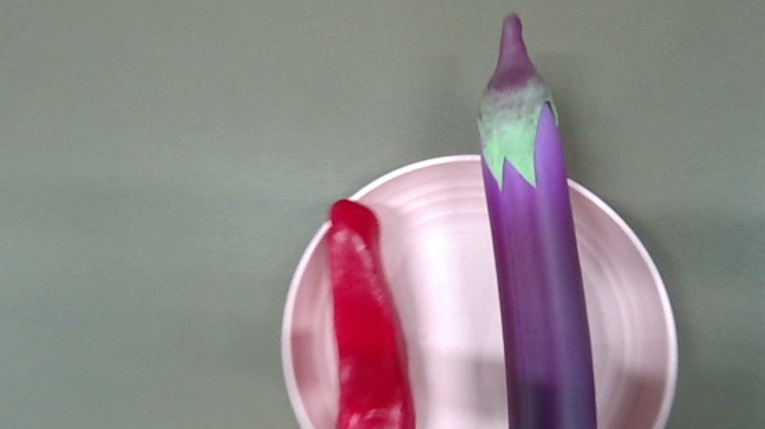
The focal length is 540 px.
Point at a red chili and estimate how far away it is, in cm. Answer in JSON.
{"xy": [368, 344], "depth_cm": 27.2}
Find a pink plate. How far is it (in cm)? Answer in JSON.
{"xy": [441, 287], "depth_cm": 29.3}
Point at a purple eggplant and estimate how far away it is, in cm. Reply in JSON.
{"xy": [544, 301], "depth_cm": 23.0}
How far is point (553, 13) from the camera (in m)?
0.275
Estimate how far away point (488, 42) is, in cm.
28.3
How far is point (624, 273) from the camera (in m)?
0.259
